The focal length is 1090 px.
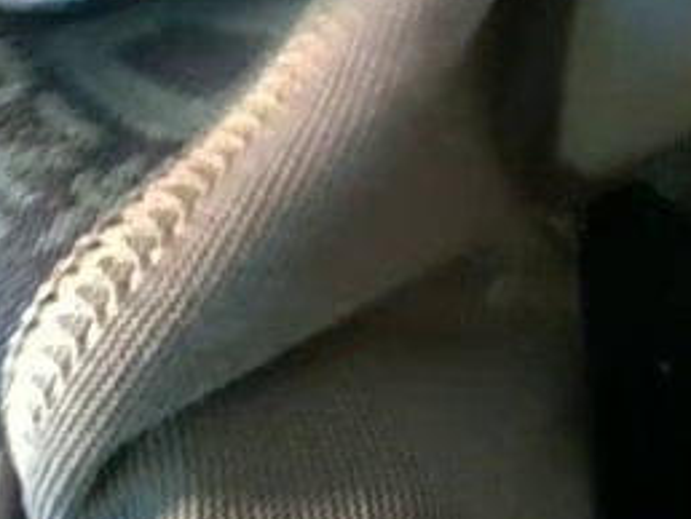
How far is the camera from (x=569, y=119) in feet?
0.275

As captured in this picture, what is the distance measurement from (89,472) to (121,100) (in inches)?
0.91

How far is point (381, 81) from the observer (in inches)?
2.34

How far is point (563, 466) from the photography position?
0.075 meters

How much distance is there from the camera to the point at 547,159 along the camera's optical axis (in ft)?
0.284

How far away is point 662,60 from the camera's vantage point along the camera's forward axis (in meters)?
0.076

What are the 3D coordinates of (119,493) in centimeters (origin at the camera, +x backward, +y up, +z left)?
(-5.9, -1.2, 1.2)

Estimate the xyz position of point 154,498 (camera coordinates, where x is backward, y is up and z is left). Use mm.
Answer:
(-59, -12, 10)

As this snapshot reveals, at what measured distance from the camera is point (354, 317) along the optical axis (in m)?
0.065

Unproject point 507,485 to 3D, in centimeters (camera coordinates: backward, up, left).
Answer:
(-6.9, -1.4, -1.0)

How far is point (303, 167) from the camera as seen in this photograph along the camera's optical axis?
0.058 meters

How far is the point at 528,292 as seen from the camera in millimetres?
83

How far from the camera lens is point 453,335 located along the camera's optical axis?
0.073m
